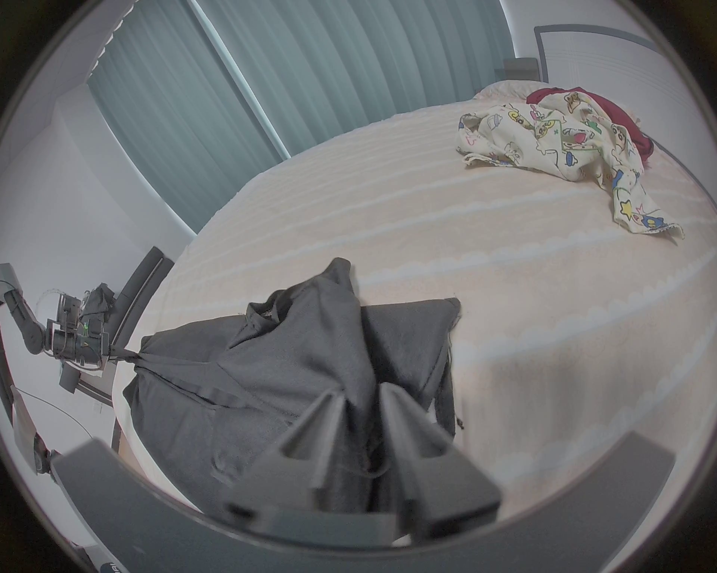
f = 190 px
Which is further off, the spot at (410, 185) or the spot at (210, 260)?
The spot at (210, 260) is farther.

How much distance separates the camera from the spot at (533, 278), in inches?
Maybe 4.8in.

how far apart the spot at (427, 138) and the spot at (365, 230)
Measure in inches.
Roughly 14.8in.

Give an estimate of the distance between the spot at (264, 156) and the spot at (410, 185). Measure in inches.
The distance is about 61.2in.

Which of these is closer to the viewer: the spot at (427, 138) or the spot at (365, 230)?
The spot at (365, 230), I think.

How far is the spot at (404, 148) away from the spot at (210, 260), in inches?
That's roughly 22.0in.

